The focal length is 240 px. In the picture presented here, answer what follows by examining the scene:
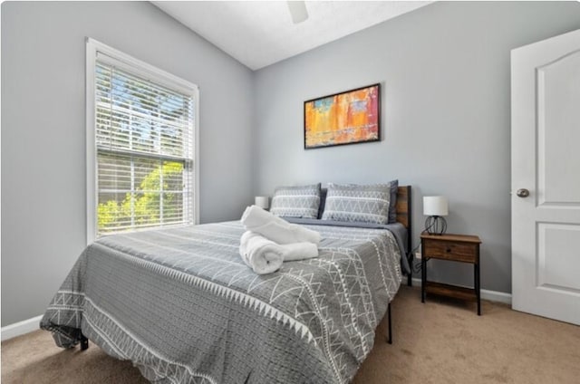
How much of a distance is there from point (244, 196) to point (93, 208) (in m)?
1.83

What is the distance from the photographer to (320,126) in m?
3.02

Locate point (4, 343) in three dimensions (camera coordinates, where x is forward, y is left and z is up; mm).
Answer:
(1571, 1858, -989)

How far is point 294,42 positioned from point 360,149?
1584 mm

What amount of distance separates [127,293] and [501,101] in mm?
3077

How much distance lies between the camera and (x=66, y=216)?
1876 mm

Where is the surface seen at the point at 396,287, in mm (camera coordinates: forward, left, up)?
(1641, -725, -651)

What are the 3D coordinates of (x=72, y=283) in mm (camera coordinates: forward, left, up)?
(1463, 1323, -553)

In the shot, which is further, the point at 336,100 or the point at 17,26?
the point at 336,100

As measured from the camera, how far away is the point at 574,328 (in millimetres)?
1693

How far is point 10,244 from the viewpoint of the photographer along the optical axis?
1626 millimetres

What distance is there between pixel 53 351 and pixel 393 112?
11.1 feet

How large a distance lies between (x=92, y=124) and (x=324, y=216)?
2.21m

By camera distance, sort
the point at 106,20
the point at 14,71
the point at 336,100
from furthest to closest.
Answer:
the point at 336,100, the point at 106,20, the point at 14,71

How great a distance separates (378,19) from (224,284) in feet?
10.0

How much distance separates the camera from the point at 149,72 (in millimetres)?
2396

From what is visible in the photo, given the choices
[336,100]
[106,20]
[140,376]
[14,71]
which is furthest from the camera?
[336,100]

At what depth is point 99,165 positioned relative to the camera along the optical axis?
209 cm

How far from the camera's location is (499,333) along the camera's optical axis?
5.38 ft

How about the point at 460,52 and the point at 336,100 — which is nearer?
the point at 460,52

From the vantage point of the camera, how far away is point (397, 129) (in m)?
2.58

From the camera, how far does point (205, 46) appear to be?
9.73ft

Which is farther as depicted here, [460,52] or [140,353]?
[460,52]
